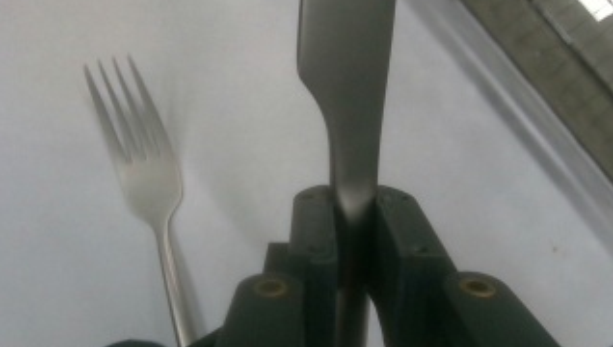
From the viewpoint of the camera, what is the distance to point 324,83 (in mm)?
81

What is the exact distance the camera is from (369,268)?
3.51 inches

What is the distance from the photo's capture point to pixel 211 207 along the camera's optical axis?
0.571 feet

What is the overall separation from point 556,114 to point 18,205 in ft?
0.771

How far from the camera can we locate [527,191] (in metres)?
0.186

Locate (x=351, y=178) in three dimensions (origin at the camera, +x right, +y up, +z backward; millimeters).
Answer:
(9, -1, -87)

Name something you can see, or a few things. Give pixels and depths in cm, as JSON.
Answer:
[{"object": "steel table knife", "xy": [346, 66], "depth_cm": 8.1}, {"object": "steel fork", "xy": [137, 174], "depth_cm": 17.4}]

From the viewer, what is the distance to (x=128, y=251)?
0.168 metres

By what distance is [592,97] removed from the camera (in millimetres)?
171

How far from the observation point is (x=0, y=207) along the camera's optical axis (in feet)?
0.548

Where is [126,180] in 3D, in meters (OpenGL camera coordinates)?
(-0.074, -0.003, -0.173)

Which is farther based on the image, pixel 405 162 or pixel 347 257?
pixel 405 162

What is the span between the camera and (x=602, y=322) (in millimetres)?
176

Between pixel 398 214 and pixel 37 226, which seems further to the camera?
pixel 37 226

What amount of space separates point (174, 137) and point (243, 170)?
32mm

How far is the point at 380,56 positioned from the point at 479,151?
0.417 ft

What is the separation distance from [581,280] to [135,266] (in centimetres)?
19.0

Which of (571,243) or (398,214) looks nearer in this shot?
(398,214)
